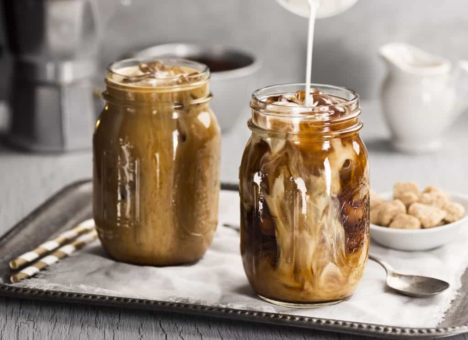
### Find the depth of the jar rim at pixel (294, 110). Report lengths in metres. Number only.
0.638

### I want to know how far the brown sugar cube at pixel (427, 214) is from the camera. Report lengths in metres. Number only.
0.749

### How much distance lies between the striped paper straw at pixel (55, 256) and the brown sugar cube at pixel (427, 214), point to point (metres)? Number only.
0.258

### distance from camera to the glass mason jar with iced coffee at pixel (305, 196) (metres)? Number only.
0.640

### How far from the camera would you say the striped paper straw at pixel (55, 256) is (metres)? Number only.
0.732

